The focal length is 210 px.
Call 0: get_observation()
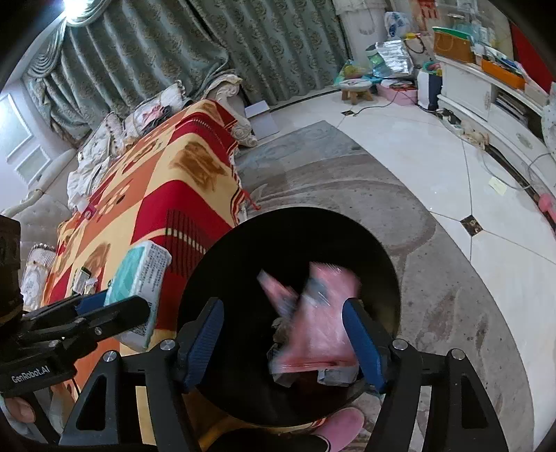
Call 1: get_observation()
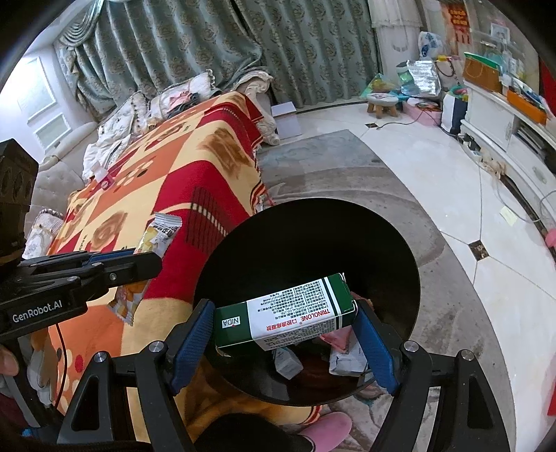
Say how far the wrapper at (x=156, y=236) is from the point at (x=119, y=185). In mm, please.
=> 510 mm
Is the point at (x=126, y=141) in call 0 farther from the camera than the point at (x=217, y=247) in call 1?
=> yes
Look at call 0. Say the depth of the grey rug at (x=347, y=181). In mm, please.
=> 881 mm
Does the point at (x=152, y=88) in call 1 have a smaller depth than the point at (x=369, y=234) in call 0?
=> no
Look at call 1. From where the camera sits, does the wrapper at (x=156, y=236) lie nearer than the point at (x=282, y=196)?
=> yes
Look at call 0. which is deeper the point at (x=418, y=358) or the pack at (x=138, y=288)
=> the pack at (x=138, y=288)
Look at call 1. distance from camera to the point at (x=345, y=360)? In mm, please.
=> 225 mm
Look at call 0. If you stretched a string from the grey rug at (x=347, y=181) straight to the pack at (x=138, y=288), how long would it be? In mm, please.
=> 914 mm
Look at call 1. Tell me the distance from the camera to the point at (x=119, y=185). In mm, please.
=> 462 mm
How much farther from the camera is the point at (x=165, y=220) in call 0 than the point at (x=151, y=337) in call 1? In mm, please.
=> 119 mm
